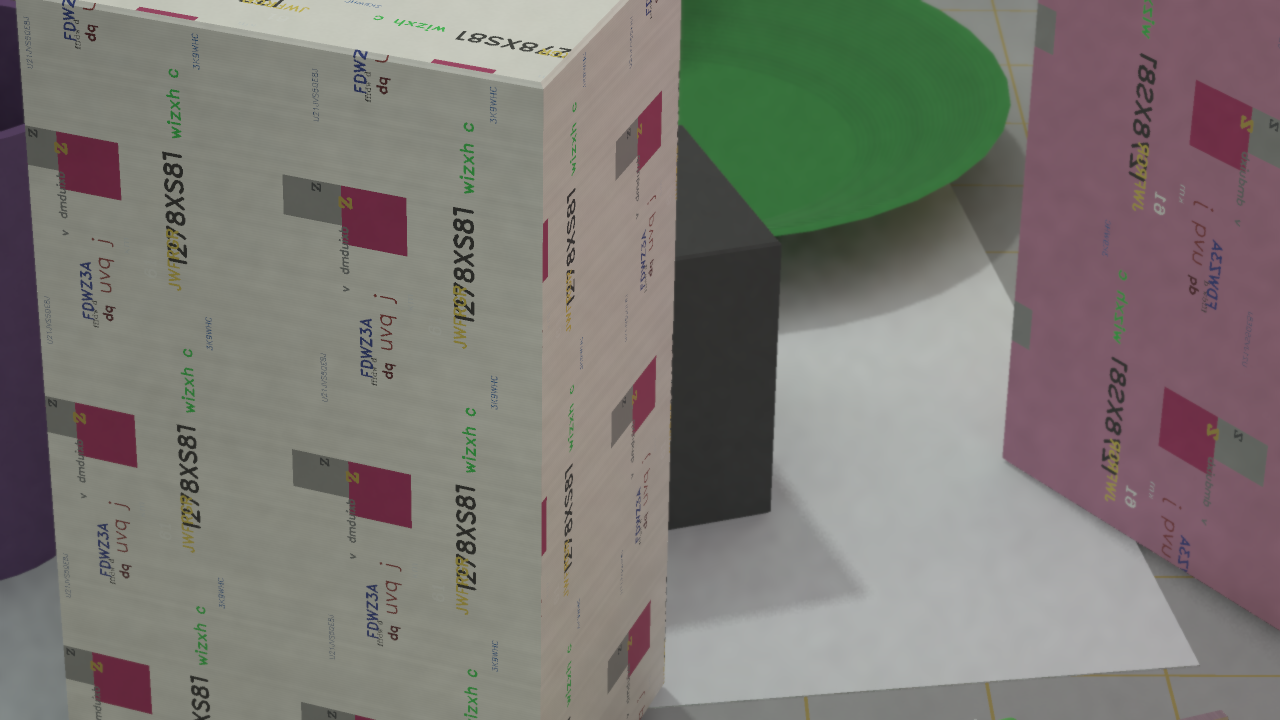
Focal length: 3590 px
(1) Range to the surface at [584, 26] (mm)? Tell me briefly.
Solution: Close to 600 millimetres.
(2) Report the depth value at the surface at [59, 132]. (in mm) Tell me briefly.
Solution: 619 millimetres or so.
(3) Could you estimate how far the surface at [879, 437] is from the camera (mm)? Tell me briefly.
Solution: 797 millimetres from the camera.
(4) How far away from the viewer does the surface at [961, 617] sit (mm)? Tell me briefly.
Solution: The depth is 735 millimetres.
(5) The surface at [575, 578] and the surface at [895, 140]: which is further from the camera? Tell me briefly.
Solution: Farther: the surface at [895, 140]
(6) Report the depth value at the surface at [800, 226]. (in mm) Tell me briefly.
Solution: Roughly 841 millimetres.
